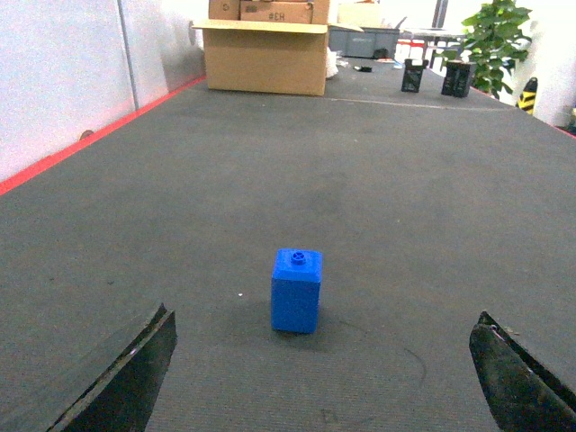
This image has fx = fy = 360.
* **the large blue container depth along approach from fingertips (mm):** 184
